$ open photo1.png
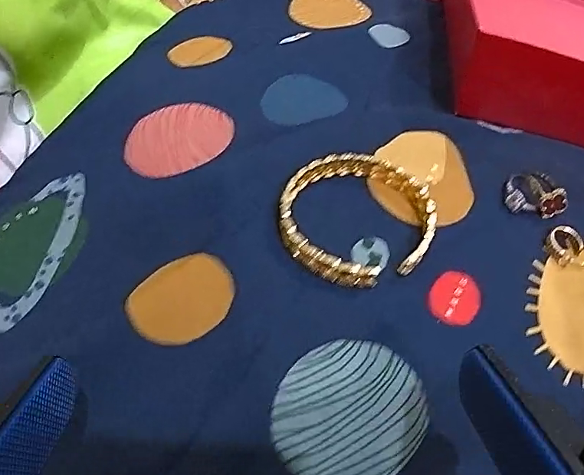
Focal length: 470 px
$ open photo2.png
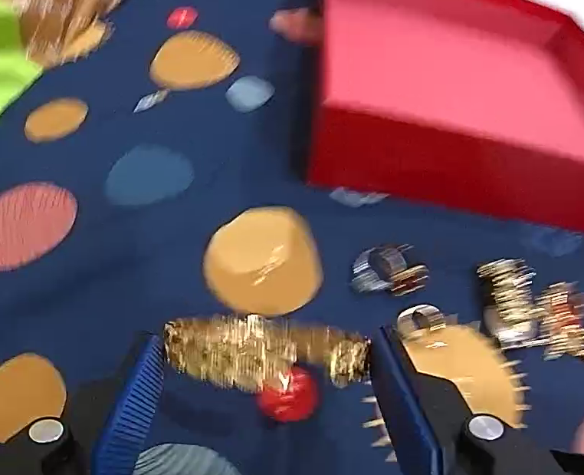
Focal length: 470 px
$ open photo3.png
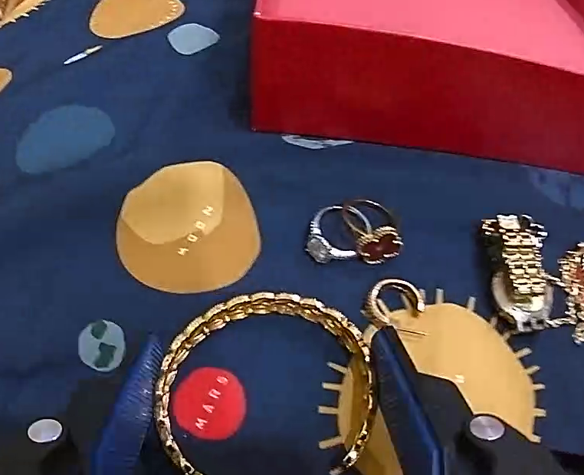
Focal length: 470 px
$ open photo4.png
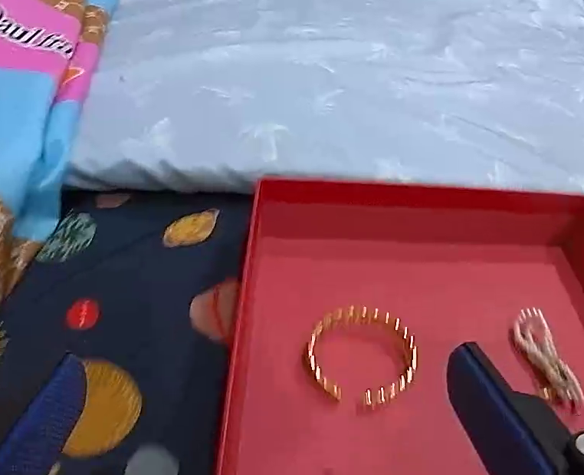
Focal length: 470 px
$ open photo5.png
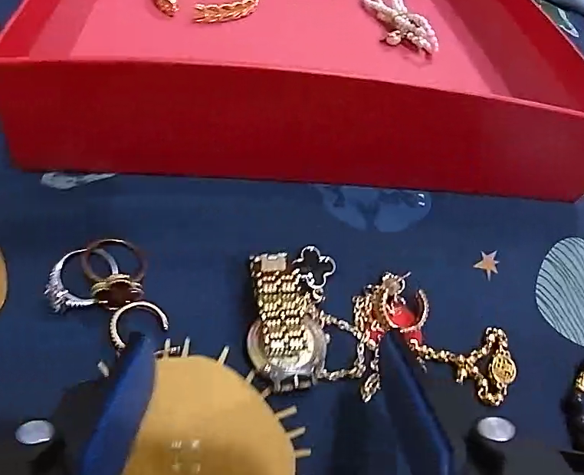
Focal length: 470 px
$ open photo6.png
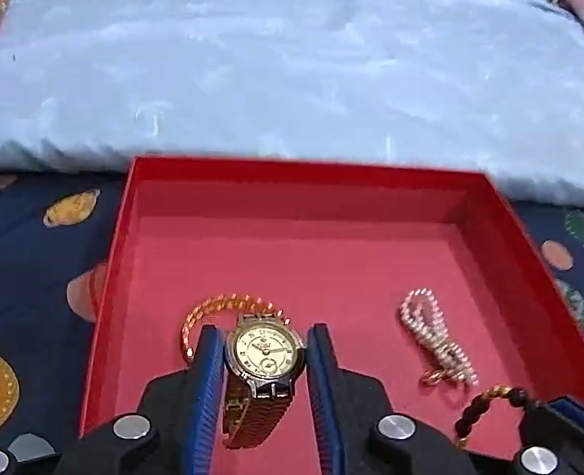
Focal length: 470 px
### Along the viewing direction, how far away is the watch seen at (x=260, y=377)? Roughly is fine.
107 millimeters

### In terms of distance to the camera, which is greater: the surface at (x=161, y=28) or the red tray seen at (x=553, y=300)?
the surface at (x=161, y=28)

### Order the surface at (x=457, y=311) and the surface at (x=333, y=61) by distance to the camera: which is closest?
the surface at (x=457, y=311)

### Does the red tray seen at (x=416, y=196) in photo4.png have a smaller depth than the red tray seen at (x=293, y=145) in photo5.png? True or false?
false

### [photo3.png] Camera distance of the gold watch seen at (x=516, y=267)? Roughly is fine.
137 millimeters

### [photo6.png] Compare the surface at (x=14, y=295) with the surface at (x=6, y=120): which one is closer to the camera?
the surface at (x=14, y=295)

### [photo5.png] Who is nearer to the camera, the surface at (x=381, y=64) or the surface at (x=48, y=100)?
the surface at (x=48, y=100)

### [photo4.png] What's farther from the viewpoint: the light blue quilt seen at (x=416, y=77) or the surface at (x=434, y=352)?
the light blue quilt seen at (x=416, y=77)

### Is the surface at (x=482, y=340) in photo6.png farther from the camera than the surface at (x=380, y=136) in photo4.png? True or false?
false

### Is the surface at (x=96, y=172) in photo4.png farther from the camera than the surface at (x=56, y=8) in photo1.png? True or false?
true

